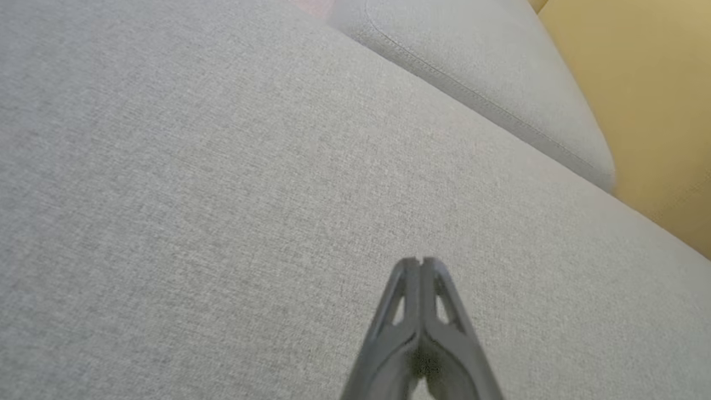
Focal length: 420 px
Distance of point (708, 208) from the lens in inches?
24.6
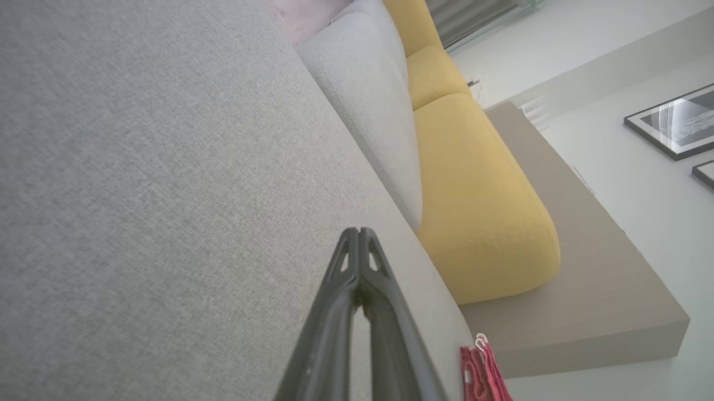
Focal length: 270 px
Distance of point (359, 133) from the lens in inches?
24.6
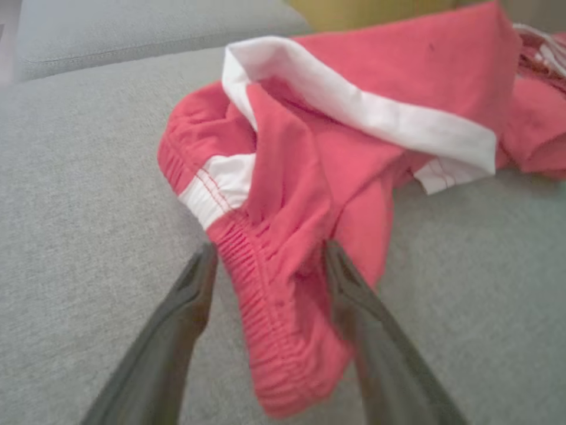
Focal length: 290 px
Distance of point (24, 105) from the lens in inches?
9.1
